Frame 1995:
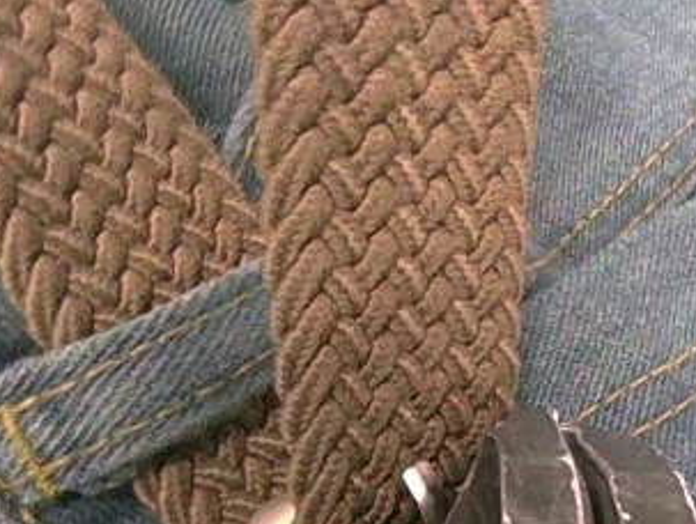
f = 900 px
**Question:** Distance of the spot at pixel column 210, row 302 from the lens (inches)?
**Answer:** 3.9 inches.

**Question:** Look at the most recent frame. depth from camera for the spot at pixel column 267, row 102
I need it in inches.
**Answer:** 3.4 inches.

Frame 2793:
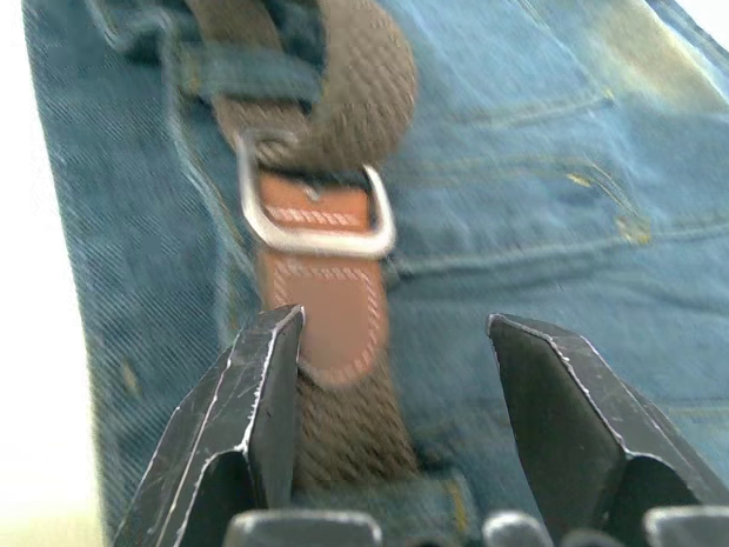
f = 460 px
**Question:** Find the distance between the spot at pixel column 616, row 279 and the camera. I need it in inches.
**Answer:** 6.2 inches.

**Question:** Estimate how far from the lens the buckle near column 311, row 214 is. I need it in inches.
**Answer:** 4.3 inches.

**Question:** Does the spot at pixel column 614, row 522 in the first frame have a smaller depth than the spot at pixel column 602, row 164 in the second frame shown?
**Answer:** Yes.

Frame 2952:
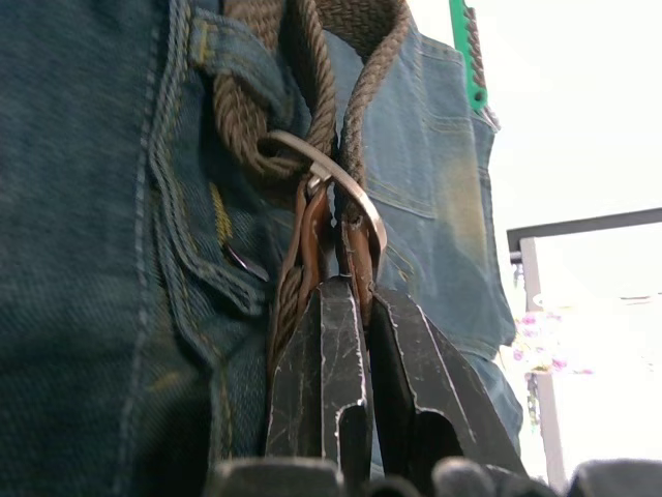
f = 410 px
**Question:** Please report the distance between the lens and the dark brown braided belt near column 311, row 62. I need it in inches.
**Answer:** 4.3 inches.

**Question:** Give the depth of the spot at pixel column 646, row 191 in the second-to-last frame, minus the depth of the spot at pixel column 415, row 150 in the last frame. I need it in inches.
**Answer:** -3.3 inches.

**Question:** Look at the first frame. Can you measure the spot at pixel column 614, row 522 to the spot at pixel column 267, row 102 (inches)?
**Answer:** 1.9 inches.

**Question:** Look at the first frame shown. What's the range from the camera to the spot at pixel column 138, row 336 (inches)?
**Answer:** 3.9 inches.

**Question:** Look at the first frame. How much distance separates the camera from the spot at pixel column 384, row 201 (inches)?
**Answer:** 3.5 inches.

